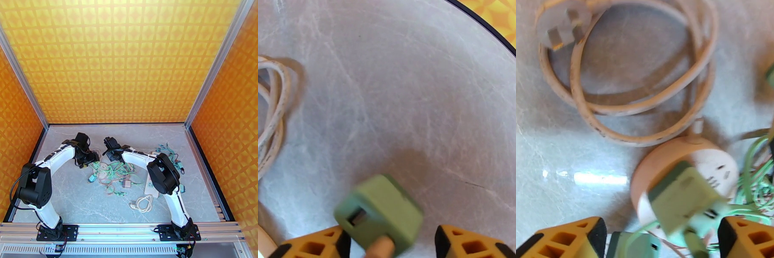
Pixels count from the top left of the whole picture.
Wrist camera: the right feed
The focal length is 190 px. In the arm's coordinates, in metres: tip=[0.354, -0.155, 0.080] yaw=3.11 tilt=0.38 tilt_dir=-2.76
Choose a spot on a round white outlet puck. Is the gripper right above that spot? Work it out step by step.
Round white outlet puck: at (715, 167)
Where the gripper would land: (632, 164)
Offset right in the picture: about 0.062 m
Offset up in the picture: about 0.001 m
Picture right, in the arm's axes = (cos(yaw), sin(yaw)) = (cos(3.11), sin(3.11)) = (-1.000, 0.032)
Picture up, in the arm's axes = (-sin(yaw), cos(yaw)) = (-0.032, -1.000)
Move = offset right * picture right + offset up * picture up = 0.062 * (-1.000, 0.032) + 0.001 * (-0.032, -1.000) = (-0.062, 0.001) m
New position = tip + move = (0.354, -0.155) + (-0.062, 0.001) = (0.292, -0.154) m
Distance to move = sqrt((-0.062)^2 + 0.001^2) = 0.062 m
Lined up (within 0.02 m)? 0.062 >= 0.02, so no
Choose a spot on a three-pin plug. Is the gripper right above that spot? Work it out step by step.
Three-pin plug: at (562, 24)
Where the gripper would land: (632, 164)
Offset right in the picture: about -0.046 m
Offset up in the picture: about 0.108 m
Picture right, in the arm's axes = (cos(yaw), sin(yaw)) = (cos(3.11), sin(3.11)) = (-1.000, 0.032)
Picture up, in the arm's axes = (-sin(yaw), cos(yaw)) = (-0.032, -1.000)
Move = offset right * picture right + offset up * picture up = -0.046 * (-1.000, 0.032) + 0.108 * (-0.032, -1.000) = (0.043, -0.109) m
New position = tip + move = (0.354, -0.155) + (0.043, -0.109) = (0.397, -0.264) m
Distance to move = sqrt(0.043^2 + (-0.109)^2) = 0.117 m
Lined up (within 0.02 m)? 0.117 >= 0.02, so no
